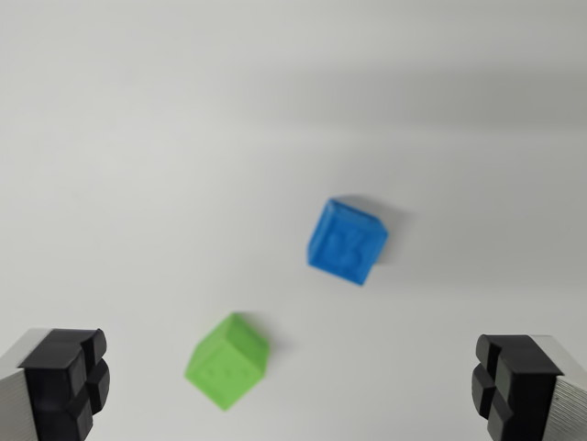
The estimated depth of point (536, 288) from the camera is 463 mm.
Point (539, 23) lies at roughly 405 mm from the camera.
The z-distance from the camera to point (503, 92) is 418 mm.
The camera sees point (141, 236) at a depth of 453 mm.
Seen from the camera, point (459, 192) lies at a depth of 440 mm.
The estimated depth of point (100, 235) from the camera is 453 mm.
